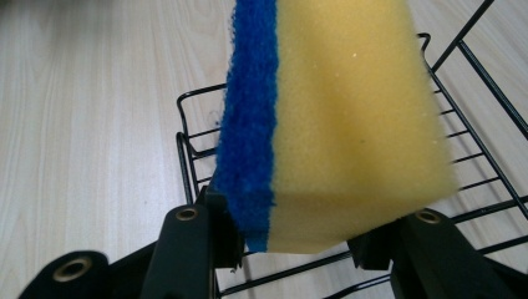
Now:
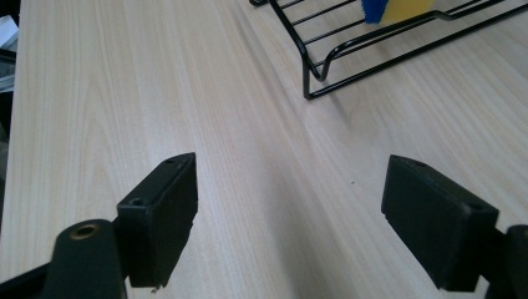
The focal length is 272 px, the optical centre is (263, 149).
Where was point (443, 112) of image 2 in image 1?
out of view
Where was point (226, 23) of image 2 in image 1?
[167, 170]
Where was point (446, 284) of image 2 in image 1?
on the gripper
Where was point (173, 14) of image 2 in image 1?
[118, 146]
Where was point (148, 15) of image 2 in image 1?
[94, 141]
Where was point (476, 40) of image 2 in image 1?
hidden
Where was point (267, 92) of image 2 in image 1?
hidden
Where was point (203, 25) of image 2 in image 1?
[145, 168]
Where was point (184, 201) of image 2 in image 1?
on the gripper
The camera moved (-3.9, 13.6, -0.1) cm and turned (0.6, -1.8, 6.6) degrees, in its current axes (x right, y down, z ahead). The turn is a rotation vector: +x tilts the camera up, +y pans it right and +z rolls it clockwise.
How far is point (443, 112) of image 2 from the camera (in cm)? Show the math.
Same point in image 1: out of view, so can't triangulate
Depth by eye ≈ 17.0 cm
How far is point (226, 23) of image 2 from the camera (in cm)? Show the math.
Same point in image 1: (167, 170)
Lens distortion: small
Corrected for the turn = (167, 170) rotated by (-0.6, 1.8, -6.6) degrees = (180, 183)
Disparity in y = 183 - 23 = 160 px
Pixels from centre = 183 - 149 = 34 px
Depth = (focal length × move down - pixels from centre × move ahead) / disparity = (272 × 13.6 - 34 × (-0.1)) / 160 = (3699.2 - (-3.4)) / 160 = 3702.6 / 160 = 23.1 cm
